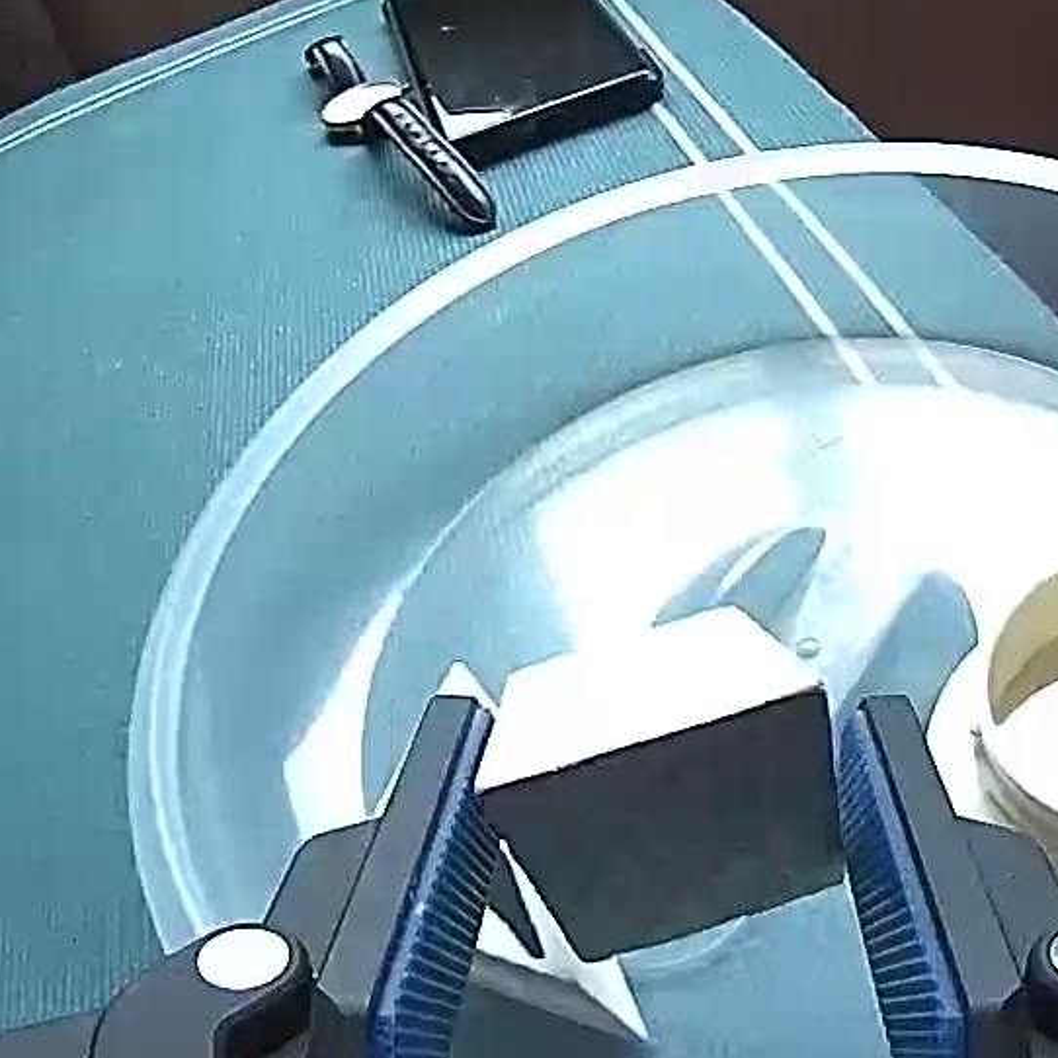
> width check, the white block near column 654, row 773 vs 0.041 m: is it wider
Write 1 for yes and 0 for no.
0
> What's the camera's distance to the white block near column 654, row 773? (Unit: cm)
9.8 cm, roughly.
